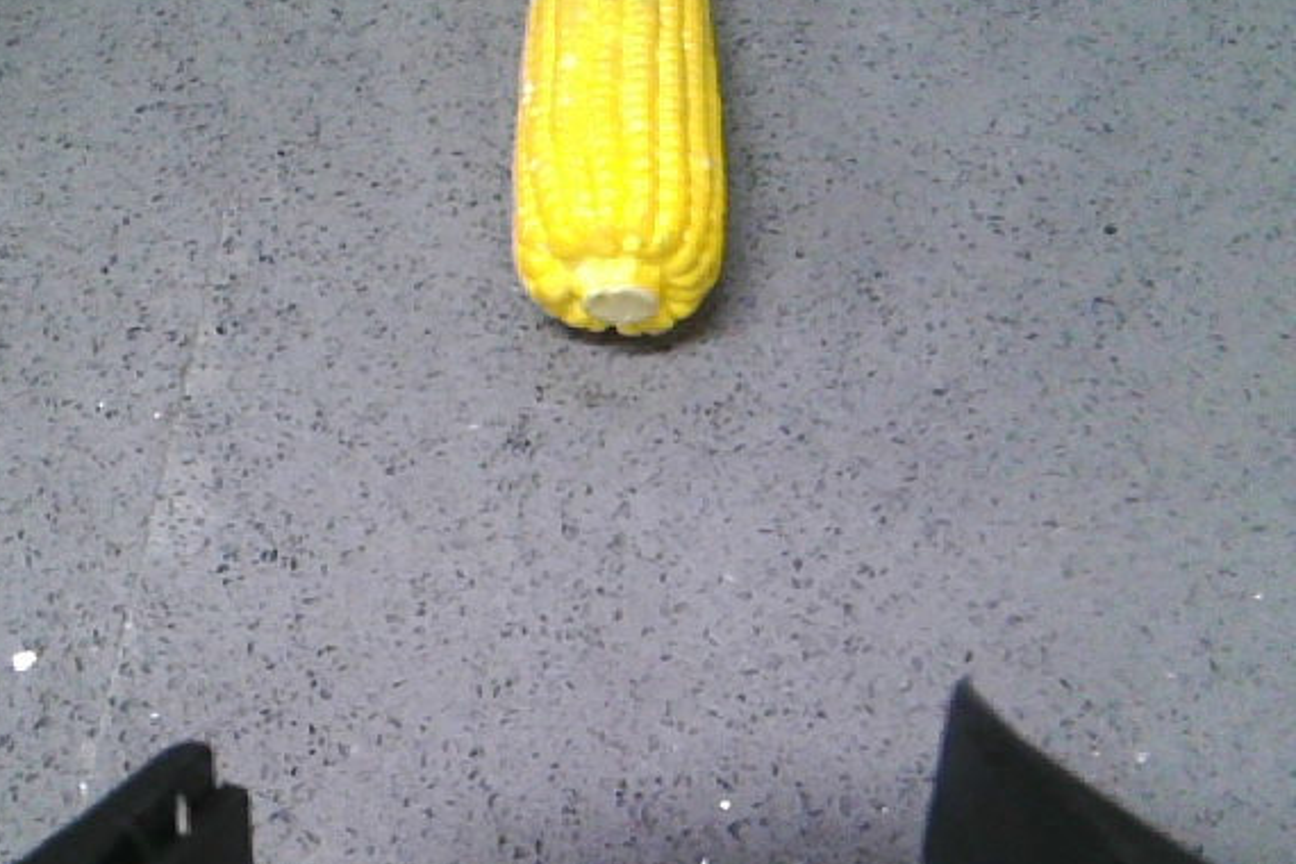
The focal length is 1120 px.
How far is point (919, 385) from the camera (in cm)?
28.2
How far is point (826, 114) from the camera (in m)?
0.325
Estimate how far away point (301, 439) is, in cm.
27.5
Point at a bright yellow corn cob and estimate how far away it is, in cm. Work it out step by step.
Position in the image: (621, 148)
Endpoints: (514, 161), (721, 161)
Span in the image = 721 - 514 = 207 px
True span ~ 5.0 cm
Distance = focal length * true span / span in the image = 1120 * 5.0 / 207 = 27.1 cm
